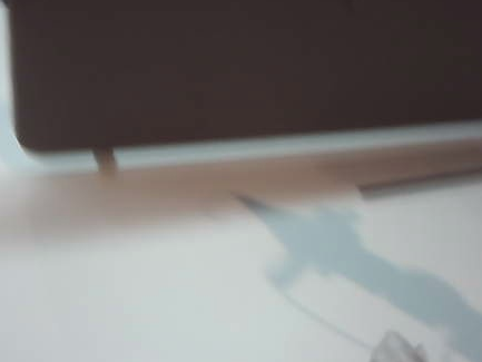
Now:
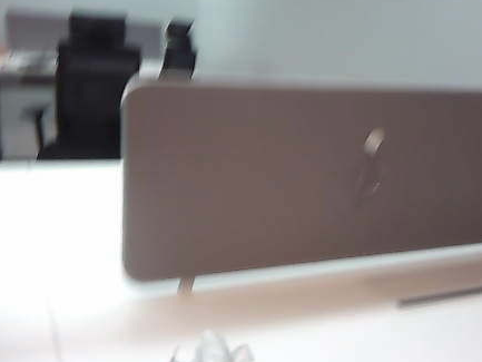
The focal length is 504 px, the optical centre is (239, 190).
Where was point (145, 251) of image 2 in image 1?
[44, 110]
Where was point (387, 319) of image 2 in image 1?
[352, 205]
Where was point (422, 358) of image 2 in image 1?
[394, 249]
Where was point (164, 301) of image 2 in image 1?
[74, 179]
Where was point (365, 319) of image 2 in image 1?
[326, 205]
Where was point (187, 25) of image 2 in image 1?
out of view
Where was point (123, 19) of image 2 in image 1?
out of view
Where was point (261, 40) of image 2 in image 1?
out of view
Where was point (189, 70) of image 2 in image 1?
out of view
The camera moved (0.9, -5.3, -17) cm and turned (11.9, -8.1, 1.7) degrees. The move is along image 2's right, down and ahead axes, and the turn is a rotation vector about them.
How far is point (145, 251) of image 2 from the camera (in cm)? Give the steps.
Match in image 1: (44, 110)
Lens distortion: small
With the camera's turn undone = (44, 110) rotated by (-11.9, 8.1, -1.7) degrees = (123, 221)
Parallax in y = 221 - 251 = -30 px
Pixels from centre = 221 - 190 = 31 px
Depth = (focal length * move down - pixels from centre * move ahead) / parallax = (504 * (-5.3) - 31 * (-17)) / (-30) = (-2671.2 - (-527)) / (-30) = -2144.2 / (-30) = 71.5 cm
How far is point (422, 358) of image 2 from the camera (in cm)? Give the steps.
Match in image 1: (394, 249)
Lens distortion: small
With the camera's turn undone = (394, 249) rotated by (-11.9, 8.1, -1.7) degrees = (490, 360)
Parallax in x = 490 - 422 = 68 px
Pixels from centre = 490 - 239 = 251 px
Depth = (focal length * move right - pixels from centre * move ahead) / parallax = (504 * 0.9 - 251 * (-17)) / 68 = (453.6 - (-4267)) / 68 = 4720.6 / 68 = 69.4 cm
